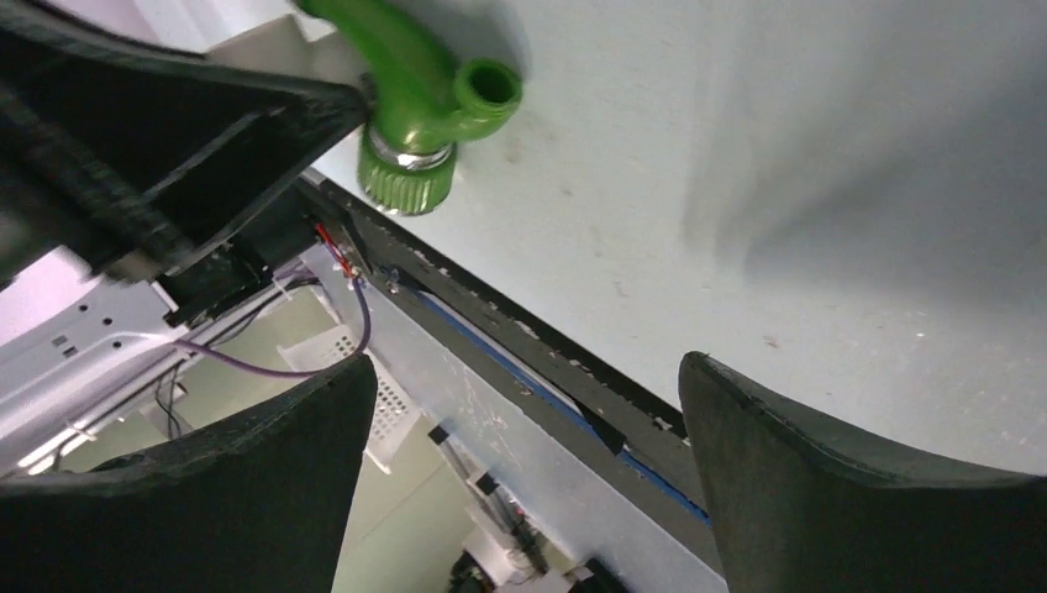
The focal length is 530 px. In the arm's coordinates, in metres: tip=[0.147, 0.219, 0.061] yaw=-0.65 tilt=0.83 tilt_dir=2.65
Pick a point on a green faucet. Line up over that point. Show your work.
Green faucet: at (448, 101)
Spot straight below the gripper: (648, 256)
Error right in the picture ≈ -0.074 m
Error up in the picture ≈ 0.027 m
Picture right, in the arm's axes = (cos(yaw), sin(yaw)) = (cos(-0.65), sin(-0.65)) = (0.796, -0.605)
Picture up, in the arm's axes = (-sin(yaw), cos(yaw)) = (0.605, 0.796)
Move = error right * picture right + error up * picture up = -0.074 * (0.796, -0.605) + 0.027 * (0.605, 0.796) = (-0.043, 0.066) m
Target = tip + move = (0.147, 0.219) + (-0.043, 0.066) = (0.104, 0.285) m
Length of the move = sqrt((-0.043)^2 + 0.066^2) = 0.079 m
Lined up to begin with (within 0.02 m)? 0.079 >= 0.02, so no
